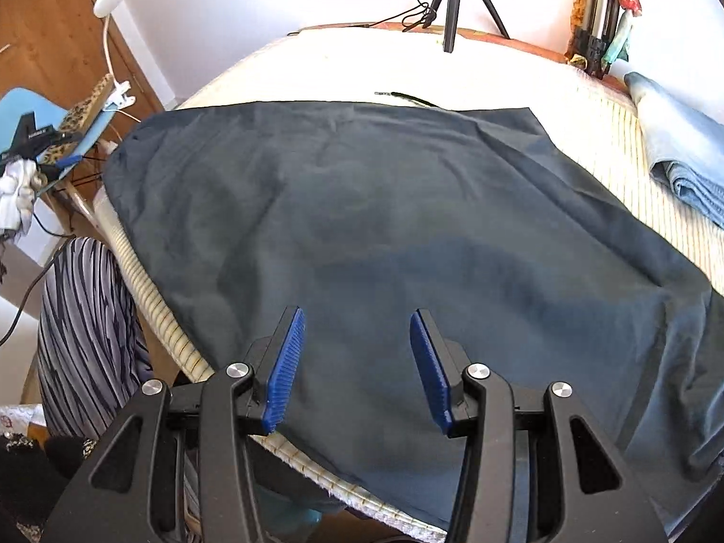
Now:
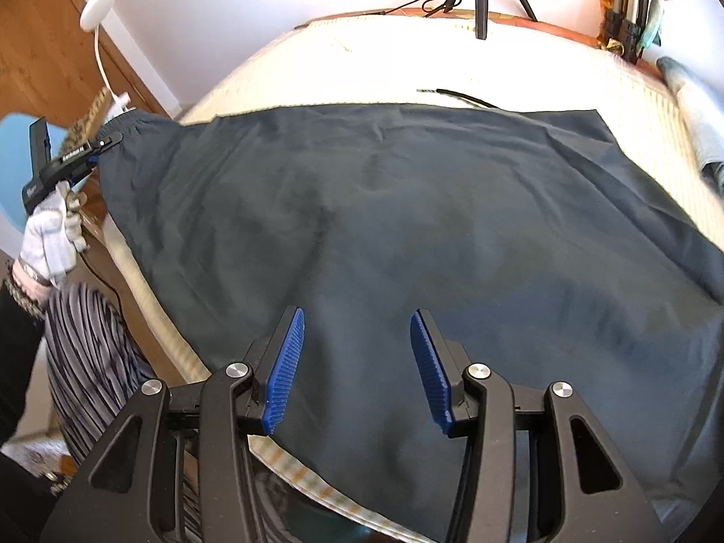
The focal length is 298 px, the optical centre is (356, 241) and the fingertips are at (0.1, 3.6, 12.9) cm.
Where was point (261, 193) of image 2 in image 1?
[232, 169]
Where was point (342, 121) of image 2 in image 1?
[306, 115]
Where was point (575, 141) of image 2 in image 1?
[503, 134]
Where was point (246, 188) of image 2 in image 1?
[221, 165]
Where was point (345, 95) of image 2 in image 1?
[313, 94]
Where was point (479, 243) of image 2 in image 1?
[402, 214]
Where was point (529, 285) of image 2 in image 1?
[441, 250]
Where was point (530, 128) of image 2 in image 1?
[463, 123]
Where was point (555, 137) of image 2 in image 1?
[484, 130]
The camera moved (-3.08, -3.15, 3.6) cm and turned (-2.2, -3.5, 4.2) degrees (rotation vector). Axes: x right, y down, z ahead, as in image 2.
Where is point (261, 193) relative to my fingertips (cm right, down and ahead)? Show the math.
Same point in image 1: (232, 169)
Lens distortion: too large to triangulate
Estimated depth ≈ 22.9 cm
Right of the camera ≈ -7.7 cm
Down from the camera ≈ -3.9 cm
Offset = (right, down, depth) - fingertips = (-7.7, -3.9, 22.9) - (0.1, 3.6, 12.9) = (-7.8, -7.5, 10.0) cm
Would the fingertips close on that exact spot? no
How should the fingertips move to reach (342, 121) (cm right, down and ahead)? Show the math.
Same point in image 1: (306, 115)
Lens distortion: too large to triangulate
Estimated depth ≈ 24.3 cm
Right of the camera ≈ -1.2 cm
Down from the camera ≈ -10.4 cm
Offset = (right, down, depth) - fingertips = (-1.2, -10.4, 24.3) - (0.1, 3.6, 12.9) = (-1.3, -14.0, 11.4) cm
Would the fingertips close on that exact spot? no
